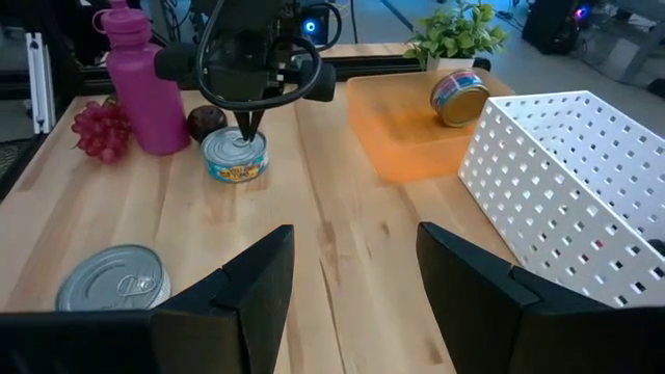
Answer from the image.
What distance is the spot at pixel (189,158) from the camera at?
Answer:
18.7 inches
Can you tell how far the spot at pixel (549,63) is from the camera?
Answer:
111.3 inches
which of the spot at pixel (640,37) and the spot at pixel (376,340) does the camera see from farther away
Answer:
the spot at pixel (640,37)
